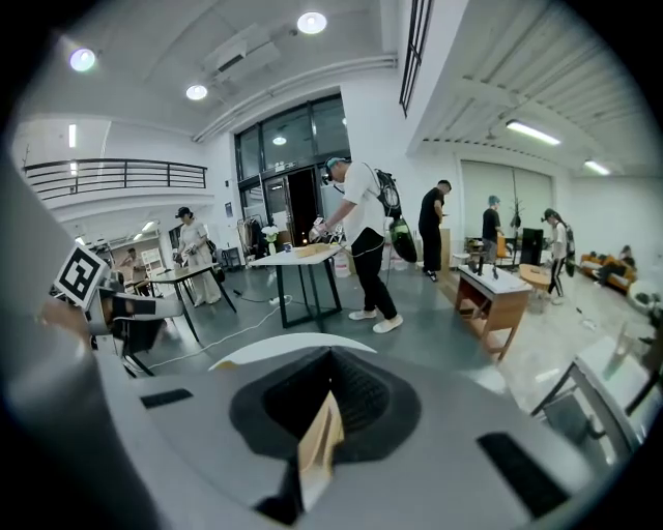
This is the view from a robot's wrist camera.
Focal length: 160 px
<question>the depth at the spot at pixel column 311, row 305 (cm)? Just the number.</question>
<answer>195</answer>
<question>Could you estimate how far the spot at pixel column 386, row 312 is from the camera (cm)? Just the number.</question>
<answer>129</answer>
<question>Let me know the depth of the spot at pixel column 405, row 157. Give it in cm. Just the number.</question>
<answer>274</answer>
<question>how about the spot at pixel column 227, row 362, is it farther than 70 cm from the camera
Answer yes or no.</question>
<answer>No.</answer>
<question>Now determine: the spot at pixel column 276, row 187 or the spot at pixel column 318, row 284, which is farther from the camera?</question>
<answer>spot at pixel column 276, row 187</answer>
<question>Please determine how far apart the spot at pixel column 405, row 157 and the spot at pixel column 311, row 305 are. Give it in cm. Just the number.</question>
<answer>344</answer>
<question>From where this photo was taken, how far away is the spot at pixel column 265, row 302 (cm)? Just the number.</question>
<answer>215</answer>
